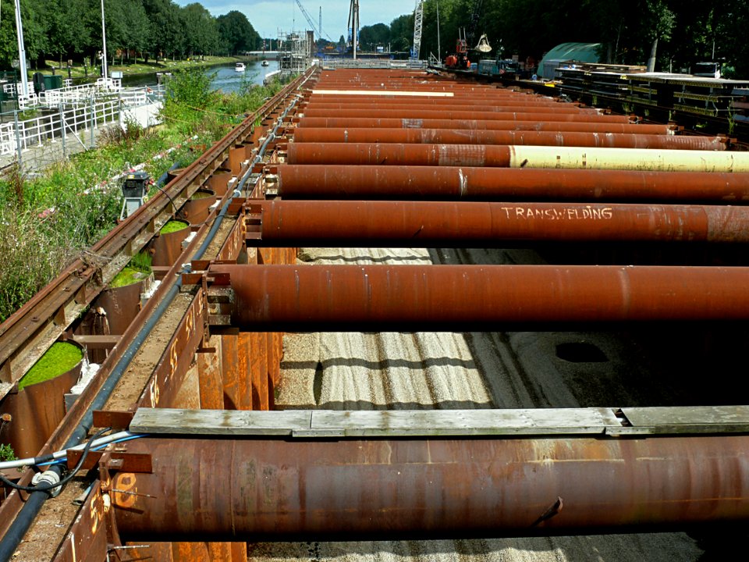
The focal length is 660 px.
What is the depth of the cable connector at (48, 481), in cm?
274.6
